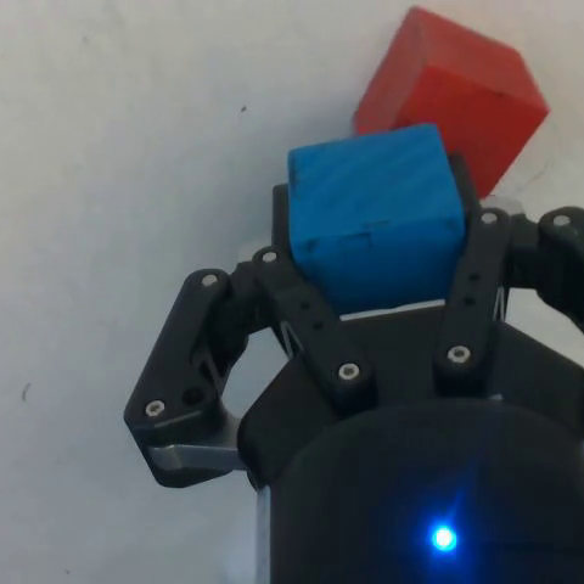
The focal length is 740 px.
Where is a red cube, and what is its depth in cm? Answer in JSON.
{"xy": [454, 93], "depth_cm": 25.2}
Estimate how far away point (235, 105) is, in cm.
31.0
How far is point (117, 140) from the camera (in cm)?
32.2
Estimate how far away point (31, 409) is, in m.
0.446
